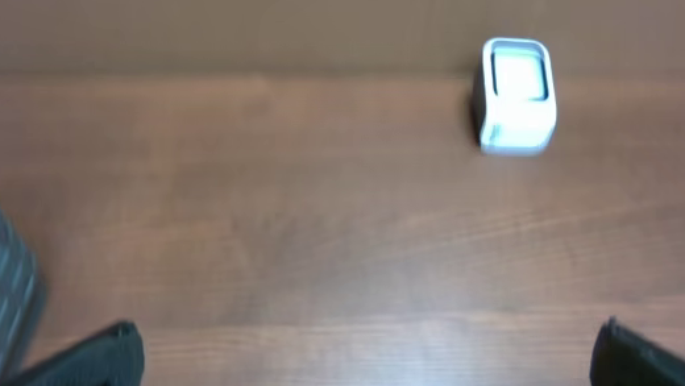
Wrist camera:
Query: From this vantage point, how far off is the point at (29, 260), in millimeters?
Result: 384 mm.
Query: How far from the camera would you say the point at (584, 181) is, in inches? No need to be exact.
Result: 21 in.
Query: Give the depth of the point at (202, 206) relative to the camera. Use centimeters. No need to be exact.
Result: 49 cm.
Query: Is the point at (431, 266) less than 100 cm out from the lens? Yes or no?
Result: Yes.
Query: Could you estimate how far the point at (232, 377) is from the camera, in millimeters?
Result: 383 mm.
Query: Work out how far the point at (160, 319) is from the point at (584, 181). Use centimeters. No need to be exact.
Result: 52 cm.
